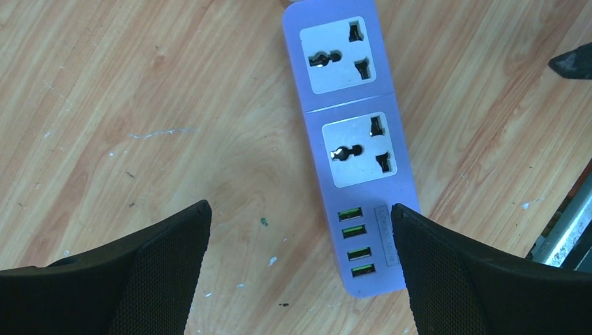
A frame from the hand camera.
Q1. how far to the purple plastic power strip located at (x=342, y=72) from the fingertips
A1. About 7.2 centimeters.

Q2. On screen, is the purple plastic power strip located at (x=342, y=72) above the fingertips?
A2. Yes.

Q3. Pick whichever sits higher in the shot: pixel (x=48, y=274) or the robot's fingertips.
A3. The robot's fingertips.

